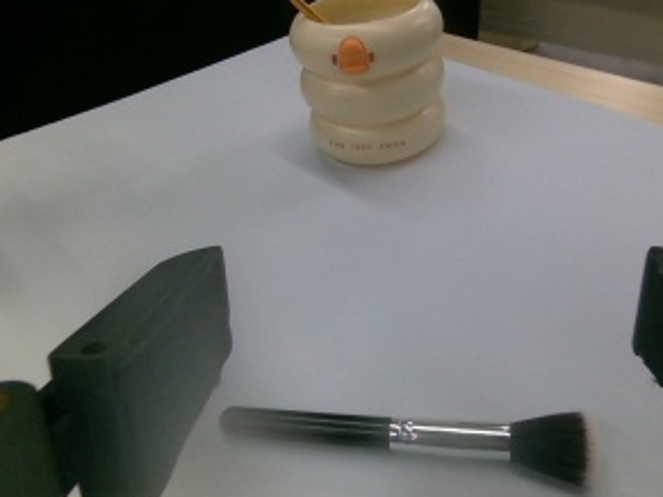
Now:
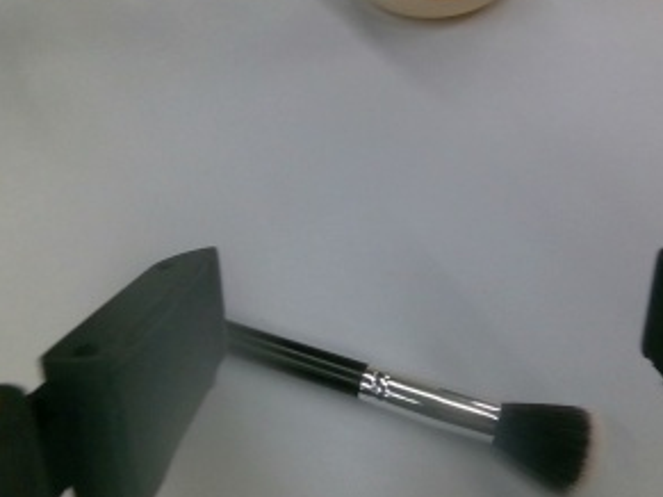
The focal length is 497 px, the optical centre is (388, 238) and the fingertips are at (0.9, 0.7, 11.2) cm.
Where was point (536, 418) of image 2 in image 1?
[543, 426]
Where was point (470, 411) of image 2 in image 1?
[488, 434]
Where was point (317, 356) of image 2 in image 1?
[345, 416]
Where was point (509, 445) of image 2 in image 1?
[523, 455]
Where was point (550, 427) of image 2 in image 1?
[556, 431]
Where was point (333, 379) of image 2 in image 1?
[363, 433]
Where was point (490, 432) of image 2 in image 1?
[506, 448]
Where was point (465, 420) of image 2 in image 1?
[484, 443]
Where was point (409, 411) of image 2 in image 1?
[432, 448]
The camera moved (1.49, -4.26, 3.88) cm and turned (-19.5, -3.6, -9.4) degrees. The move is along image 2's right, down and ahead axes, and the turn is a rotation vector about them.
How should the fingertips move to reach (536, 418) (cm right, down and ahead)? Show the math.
Match in image 1: (543, 426)
Lens distortion: small
Corrected for the turn = (543, 426) rotated by (19.5, 3.6, 9.4) degrees = (547, 275)
Disparity in y = 275 - 418 = -143 px
Pixels from centre = 275 - 238 = 37 px
Depth = (focal length * move down - pixels from centre * move ahead) / disparity = (497 * (-4.26) - 37 * 3.88) / (-143) = (-2117.22 - 143.56) / (-143) = -2260.78 / (-143) = 15.8 cm
Right of the camera = (x - centre x) * depth / focal length = (536 - 388) * 15.8 / 497 = 4.7 cm
Down from the camera = (y - centre y) * depth / focal length = (418 - 238) * 15.8 / 497 = 5.7 cm
Offset = (right, down, depth) - fingertips = (4.7, 5.7, 15.8) - (0.9, 0.7, 11.2) = (3.8, 5.0, 4.6) cm
Would the fingertips close on that exact spot? no
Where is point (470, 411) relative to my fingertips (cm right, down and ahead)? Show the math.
Match in image 1: (488, 434)
Lens distortion: small
Corrected for the turn = (488, 434) rotated by (19.5, 3.6, 9.4) degrees = (494, 272)
Disparity in y = 272 - 411 = -139 px
Pixels from centre = 272 - 238 = 34 px
Depth = (focal length * move down - pixels from centre * move ahead) / disparity = (497 * (-4.26) - 34 * 3.88) / (-139) = (-2117.22 - 131.92) / (-139) = -2249.14 / (-139) = 16.2 cm
Right of the camera = (x - centre x) * depth / focal length = (470 - 388) * 16.2 / 497 = 2.7 cm
Down from the camera = (y - centre y) * depth / focal length = (411 - 238) * 16.2 / 497 = 5.6 cm
Offset = (right, down, depth) - fingertips = (2.7, 5.6, 16.2) - (0.9, 0.7, 11.2) = (1.8, 4.9, 5.0) cm
Would the fingertips close on that exact spot? no
